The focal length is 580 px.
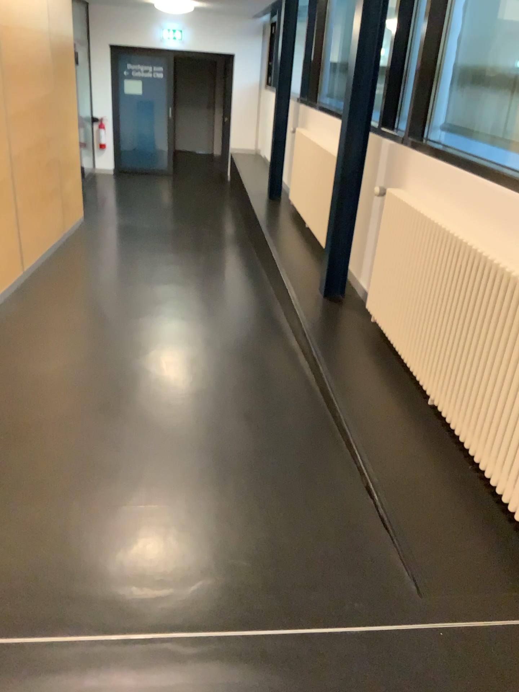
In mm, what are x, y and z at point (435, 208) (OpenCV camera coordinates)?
(879, -648, 2881)

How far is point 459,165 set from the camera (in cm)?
273

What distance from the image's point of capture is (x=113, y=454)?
2.43m

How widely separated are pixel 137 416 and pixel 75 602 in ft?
3.73

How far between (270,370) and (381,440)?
0.97 m

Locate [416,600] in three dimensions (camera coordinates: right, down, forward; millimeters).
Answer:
(480, 796, 1762)

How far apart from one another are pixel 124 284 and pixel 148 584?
331 centimetres

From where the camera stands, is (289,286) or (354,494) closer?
(354,494)

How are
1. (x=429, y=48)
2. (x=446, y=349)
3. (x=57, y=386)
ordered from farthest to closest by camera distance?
(x=429, y=48) → (x=57, y=386) → (x=446, y=349)

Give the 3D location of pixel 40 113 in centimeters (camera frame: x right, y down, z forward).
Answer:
(-185, -191, 492)

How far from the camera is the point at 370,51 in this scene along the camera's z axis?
350 centimetres

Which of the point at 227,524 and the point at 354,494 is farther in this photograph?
the point at 354,494

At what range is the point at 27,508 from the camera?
2.06 metres

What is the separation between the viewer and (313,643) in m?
1.61

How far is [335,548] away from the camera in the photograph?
1.96 metres

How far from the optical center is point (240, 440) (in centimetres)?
260

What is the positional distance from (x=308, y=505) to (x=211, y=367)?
130 centimetres

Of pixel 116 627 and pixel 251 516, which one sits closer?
pixel 116 627

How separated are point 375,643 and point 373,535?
0.44 m

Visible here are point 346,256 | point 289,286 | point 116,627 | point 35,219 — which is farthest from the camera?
point 35,219

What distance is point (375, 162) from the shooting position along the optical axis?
3.89 metres

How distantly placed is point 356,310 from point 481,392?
1.74m

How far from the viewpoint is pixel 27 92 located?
4559 millimetres
